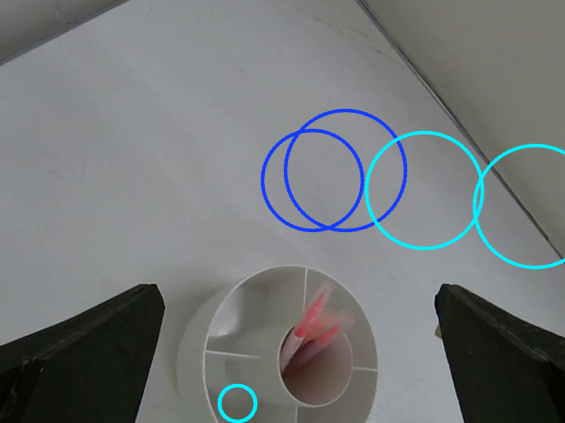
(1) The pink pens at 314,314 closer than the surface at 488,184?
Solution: yes
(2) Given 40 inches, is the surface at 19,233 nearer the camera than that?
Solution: yes
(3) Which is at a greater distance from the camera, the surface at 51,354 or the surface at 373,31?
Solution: the surface at 373,31
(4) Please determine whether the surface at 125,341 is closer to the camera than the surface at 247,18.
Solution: yes
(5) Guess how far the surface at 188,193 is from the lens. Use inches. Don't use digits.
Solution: seventeen inches
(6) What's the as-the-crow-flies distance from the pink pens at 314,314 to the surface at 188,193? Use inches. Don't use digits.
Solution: eight inches
